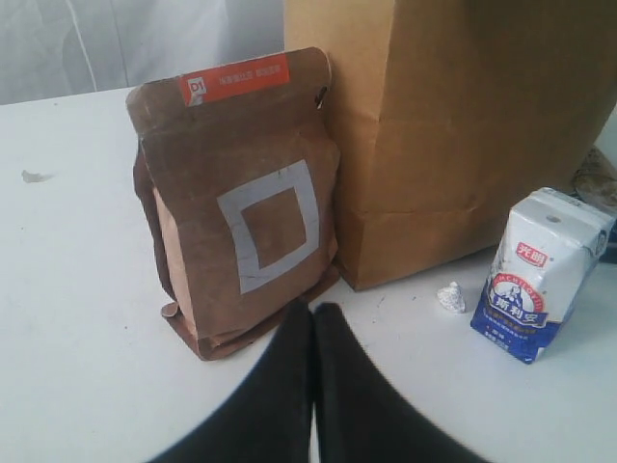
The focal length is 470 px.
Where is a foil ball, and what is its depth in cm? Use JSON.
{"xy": [449, 297], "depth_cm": 32.8}
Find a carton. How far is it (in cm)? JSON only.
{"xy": [545, 276], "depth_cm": 26.6}
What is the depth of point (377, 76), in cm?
25.6
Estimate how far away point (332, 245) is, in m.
0.326
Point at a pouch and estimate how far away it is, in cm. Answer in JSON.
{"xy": [242, 192], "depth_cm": 25.2}
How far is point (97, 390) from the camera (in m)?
0.271
